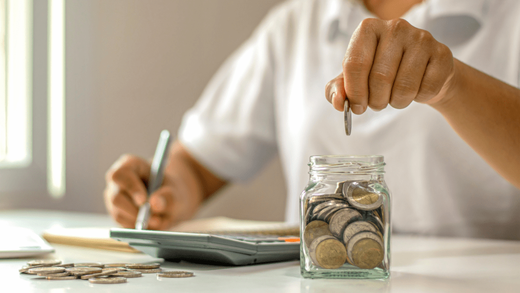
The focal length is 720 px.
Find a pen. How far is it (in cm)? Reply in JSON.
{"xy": [154, 178], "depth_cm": 86.7}
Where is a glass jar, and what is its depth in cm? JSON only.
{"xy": [346, 218], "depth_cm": 50.8}
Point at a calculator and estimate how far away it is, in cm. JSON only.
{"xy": [210, 246], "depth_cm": 54.6}
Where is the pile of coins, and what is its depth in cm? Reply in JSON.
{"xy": [96, 270], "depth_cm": 53.4}
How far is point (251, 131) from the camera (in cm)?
111.3
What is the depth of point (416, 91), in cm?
53.6
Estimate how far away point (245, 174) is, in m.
1.155
